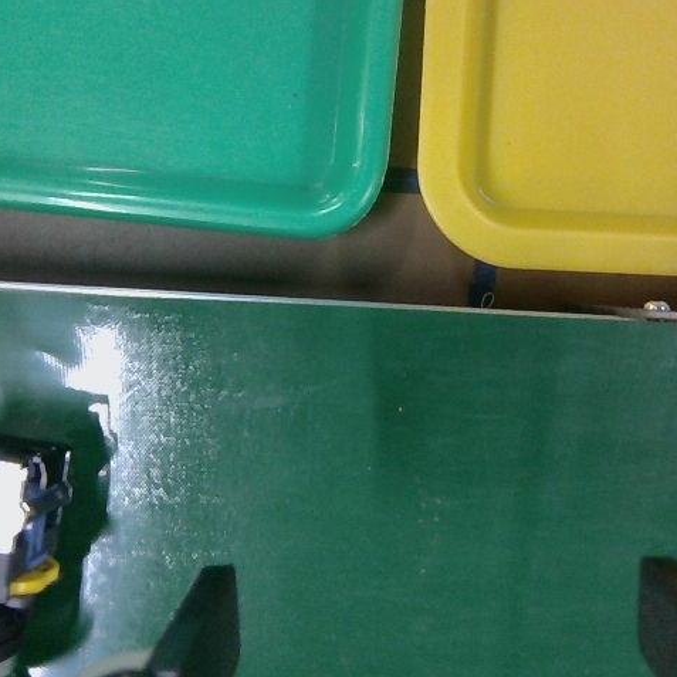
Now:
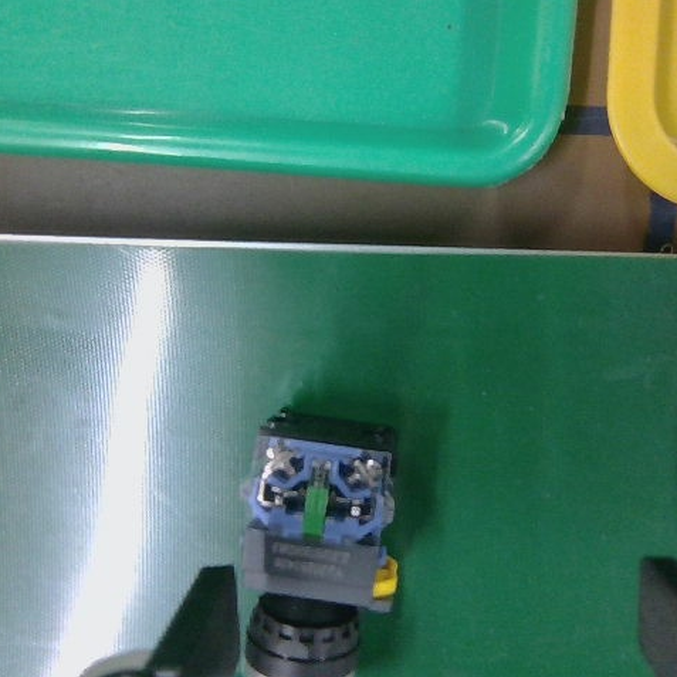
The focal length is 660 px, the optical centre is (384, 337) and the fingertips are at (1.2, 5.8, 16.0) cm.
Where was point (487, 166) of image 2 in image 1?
[318, 220]
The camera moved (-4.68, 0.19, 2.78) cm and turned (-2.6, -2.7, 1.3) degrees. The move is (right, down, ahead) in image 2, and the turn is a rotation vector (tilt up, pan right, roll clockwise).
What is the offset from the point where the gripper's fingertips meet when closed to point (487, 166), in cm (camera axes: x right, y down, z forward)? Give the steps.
In image 1: (318, 220)
Lens distortion: small
Corrected for the turn = (318, 220) rotated by (2.6, 2.7, -1.3) degrees = (346, 191)
Disparity in x = 346 - 487 = -141 px
Pixels from centre = 346 - 384 = -38 px
Depth = (focal length * move right - pixels from centre * move ahead) / disparity = (660 * (-4.68) - (-38) * 2.78) / (-141) = (-3088.8 - (-105.64)) / (-141) = -2983.16 / (-141) = 21.2 cm
Right of the camera = (x - centre x) * depth / focal length = (487 - 384) * 21.2 / 660 = 3.3 cm
Down from the camera = (y - centre y) * depth / focal length = (166 - 337) * 21.2 / 660 = -5.5 cm
Offset = (right, down, depth) - fingertips = (3.3, -5.5, 21.2) - (1.2, 5.8, 16.0) = (2.1, -11.3, 5.2) cm
Between the fingers? no
